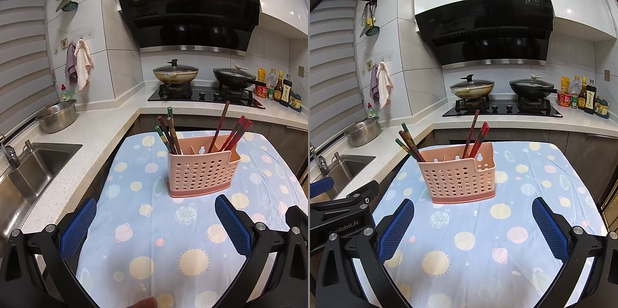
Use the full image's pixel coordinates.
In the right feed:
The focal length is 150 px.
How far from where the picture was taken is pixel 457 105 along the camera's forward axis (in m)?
1.021

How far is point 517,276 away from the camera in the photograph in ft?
0.659

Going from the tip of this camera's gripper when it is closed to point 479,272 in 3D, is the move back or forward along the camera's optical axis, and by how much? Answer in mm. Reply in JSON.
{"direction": "forward", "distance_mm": 97}

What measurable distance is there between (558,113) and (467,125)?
0.578 metres

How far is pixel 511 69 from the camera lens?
106.2 cm

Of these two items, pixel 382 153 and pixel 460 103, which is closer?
pixel 382 153

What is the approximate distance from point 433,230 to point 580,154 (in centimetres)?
89.5

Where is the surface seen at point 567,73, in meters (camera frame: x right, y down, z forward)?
(0.885, -0.717, 0.904)

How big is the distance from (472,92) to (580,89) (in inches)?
36.73

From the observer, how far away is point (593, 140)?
0.621 metres

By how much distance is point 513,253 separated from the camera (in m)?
0.248

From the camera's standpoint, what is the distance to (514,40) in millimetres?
802

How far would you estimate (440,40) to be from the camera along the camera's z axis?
859mm

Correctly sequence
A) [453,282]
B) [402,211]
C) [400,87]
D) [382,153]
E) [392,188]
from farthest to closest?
[400,87]
[382,153]
[392,188]
[453,282]
[402,211]

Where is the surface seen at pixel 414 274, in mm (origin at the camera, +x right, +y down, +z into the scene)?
(-115, 259, 225)

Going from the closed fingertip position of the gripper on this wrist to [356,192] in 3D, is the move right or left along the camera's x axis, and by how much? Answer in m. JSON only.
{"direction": "left", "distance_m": 0.114}

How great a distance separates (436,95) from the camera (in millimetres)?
1165

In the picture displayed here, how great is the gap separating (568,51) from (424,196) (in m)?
1.484

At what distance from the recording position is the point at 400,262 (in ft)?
0.822

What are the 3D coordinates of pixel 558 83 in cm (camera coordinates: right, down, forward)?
(81.4, -63.0, 98.3)

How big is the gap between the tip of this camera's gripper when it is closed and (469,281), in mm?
226

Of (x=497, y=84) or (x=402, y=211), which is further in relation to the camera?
(x=497, y=84)

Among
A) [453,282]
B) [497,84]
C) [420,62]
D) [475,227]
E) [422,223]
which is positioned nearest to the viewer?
[453,282]

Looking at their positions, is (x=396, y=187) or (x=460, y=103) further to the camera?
(x=460, y=103)

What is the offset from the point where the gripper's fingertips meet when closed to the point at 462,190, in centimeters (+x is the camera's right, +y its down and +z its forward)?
(-1.5, 5.6, 25.3)

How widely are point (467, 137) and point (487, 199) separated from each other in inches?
20.61

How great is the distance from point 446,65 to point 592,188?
159.8cm
